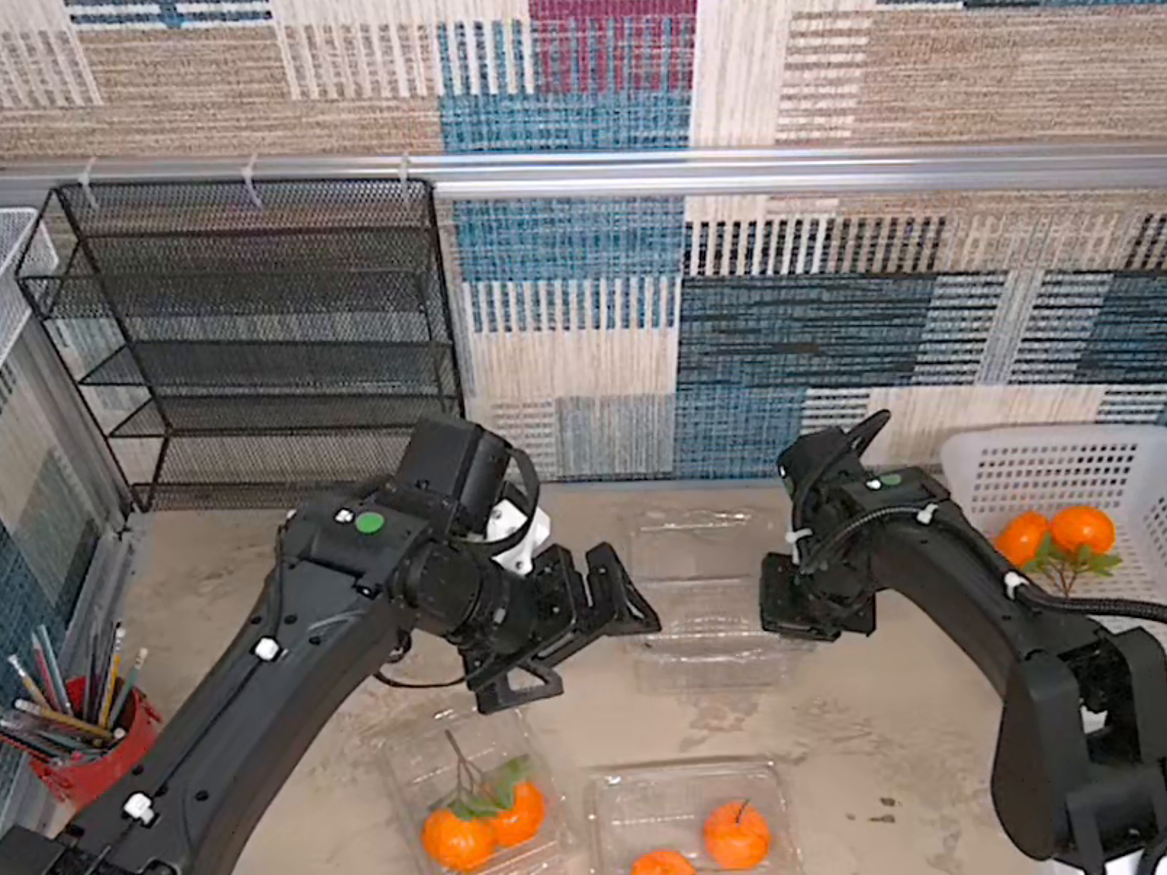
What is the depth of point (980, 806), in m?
0.98
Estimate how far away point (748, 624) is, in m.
1.11
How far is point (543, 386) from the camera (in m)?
1.17
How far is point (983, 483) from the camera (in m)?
1.16
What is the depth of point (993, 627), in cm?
68.2
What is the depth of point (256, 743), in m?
0.50
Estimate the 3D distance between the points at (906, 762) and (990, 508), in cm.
33.0
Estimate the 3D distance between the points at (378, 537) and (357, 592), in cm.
3.7
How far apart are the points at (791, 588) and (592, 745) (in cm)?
23.9
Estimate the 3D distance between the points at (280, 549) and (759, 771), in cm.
50.6
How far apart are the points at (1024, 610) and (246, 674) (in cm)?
45.8
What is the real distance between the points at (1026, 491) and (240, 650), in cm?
89.5
